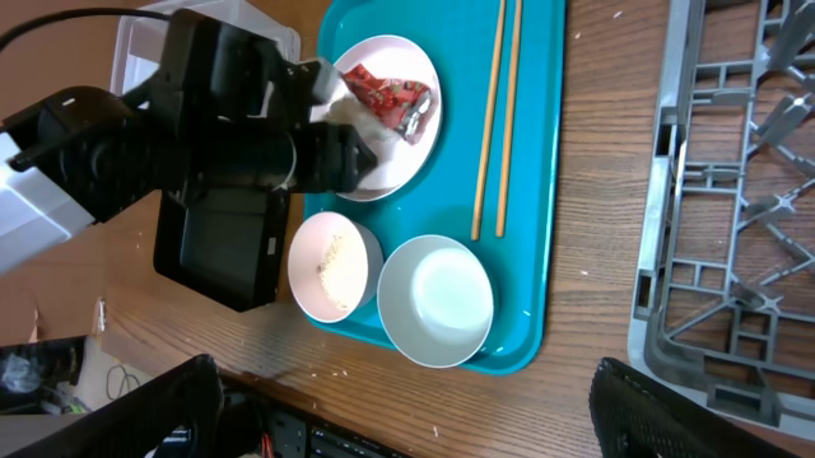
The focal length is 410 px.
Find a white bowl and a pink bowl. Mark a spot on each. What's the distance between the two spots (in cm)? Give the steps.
White bowl: at (437, 304), depth ≈ 41.9 cm
Pink bowl: at (326, 224), depth ≈ 48.2 cm
Offset across the image ≈ 14.8 cm
Depth offset = 48.2 − 41.9 = 6.3 cm
Straight-line distance = √(offset across the image² + depth offset²) = √(14.8² + 6.3²) = 16.1 cm
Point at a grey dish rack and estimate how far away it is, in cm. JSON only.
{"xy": [722, 307], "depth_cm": 28.6}
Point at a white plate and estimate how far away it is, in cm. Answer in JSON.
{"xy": [389, 55], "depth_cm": 45.9}
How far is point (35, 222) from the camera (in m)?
0.234
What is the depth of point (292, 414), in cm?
50.5
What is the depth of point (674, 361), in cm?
26.0
